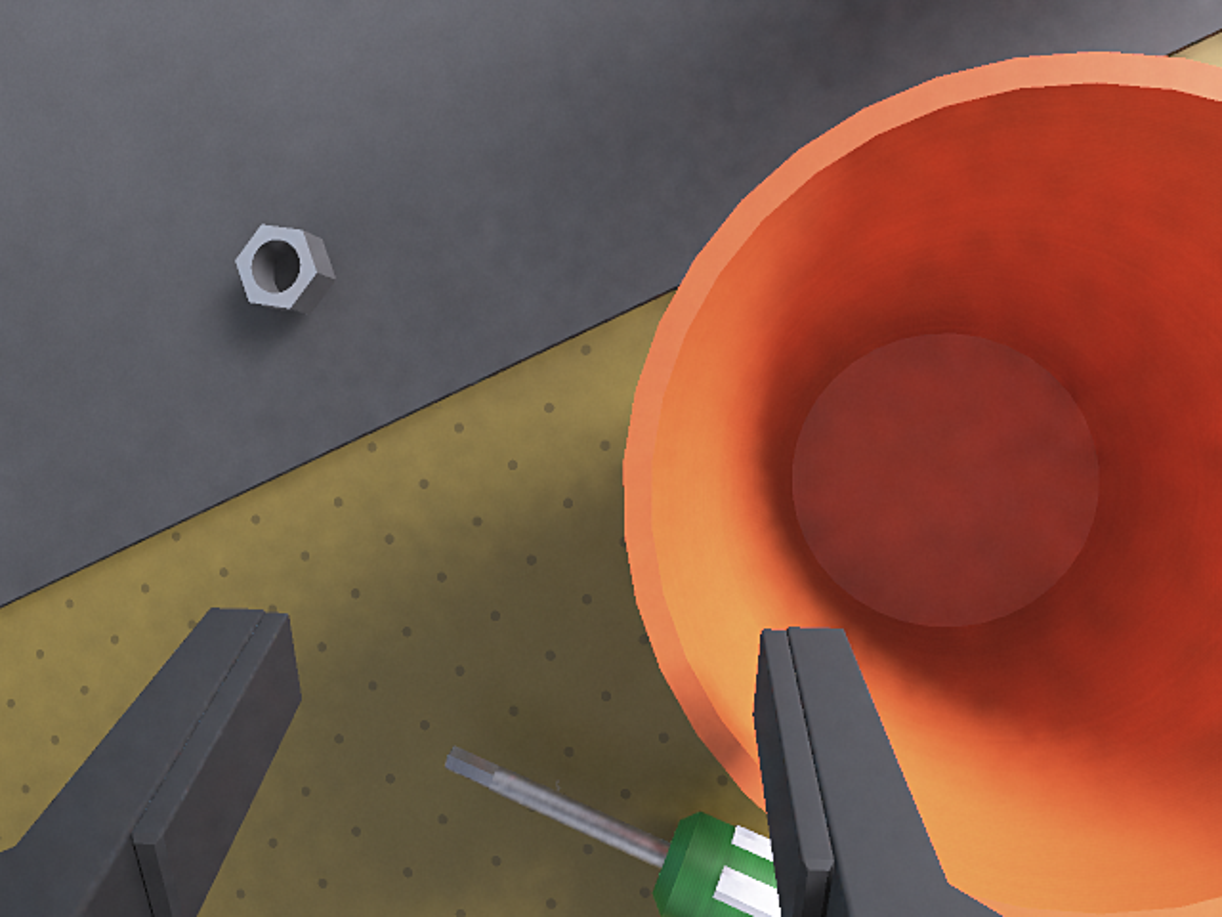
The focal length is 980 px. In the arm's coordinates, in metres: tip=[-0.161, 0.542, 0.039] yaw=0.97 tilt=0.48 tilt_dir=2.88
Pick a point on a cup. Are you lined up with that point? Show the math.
Cup: pixel (970, 467)
Going straight down, the gripper lands at: (673, 558)
Gap right in the image ≈ 0.055 m
Gap up in the image ≈ 0.020 m
Image right, in the arm's axes = (cos(yaw), sin(yaw)) = (cos(0.97), sin(0.97)) = (0.565, 0.825)
Image up, in the arm's axes = (-sin(yaw), cos(yaw)) = (-0.825, 0.565)
Move = gap right × image right + gap up × image up = 0.055 × (0.565, 0.825) + 0.020 × (-0.825, 0.565) = (0.015, 0.057) m
Goal = tip + move = (-0.161, 0.542) + (0.015, 0.057) = (-0.146, 0.599) m
Length of the move = √(0.015² + 0.057²) = 0.059 m
Lined up (within 0.02 m)? 0.059 ≥ 0.02, so no
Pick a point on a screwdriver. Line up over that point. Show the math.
Screwdriver: pixel (690, 866)
Going straight down, the gripper lands at: (673, 558)
Gap right in the image ≈ 0.008 m
Gap up in the image ≈ -0.052 m
Image right, in the arm's axes = (cos(yaw), sin(yaw)) = (cos(0.97), sin(0.97)) = (0.565, 0.825)
Image up, in the arm's axes = (-sin(yaw), cos(yaw)) = (-0.825, 0.565)
Move = gap right × image right + gap up × image up = 0.008 × (0.565, 0.825) + (-0.052) × (-0.825, 0.565) = (0.047, -0.023) m
Goal = tip + move = (-0.161, 0.542) + (0.047, -0.023) = (-0.114, 0.519) m
Length of the move = √(0.047² + (-0.023)²) = 0.052 m
Lined up before moving (within 0.02 m)? 0.052 ≥ 0.02, so no
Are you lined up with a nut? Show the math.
Nut: pixel (266, 258)
Going straight down, the gripper lands at: (673, 558)
Gap right in the image ≈ -0.085 m
Gap up in the image ≈ 0.059 m
Image right, in the arm's axes = (cos(yaw), sin(yaw)) = (cos(0.97), sin(0.97)) = (0.565, 0.825)
Image up, in the arm's axes = (-sin(yaw), cos(yaw)) = (-0.825, 0.565)
Move = gap right × image right + gap up × image up = -0.085 × (0.565, 0.825) + 0.059 × (-0.825, 0.565) = (-0.097, -0.037) m
Goal = tip + move = (-0.161, 0.542) + (-0.097, -0.037) = (-0.258, 0.505) m
Length of the move = √((-0.097)² + (-0.037)²) = 0.104 m
Lined up (within 0.02 m)? 0.104 ≥ 0.02, so no
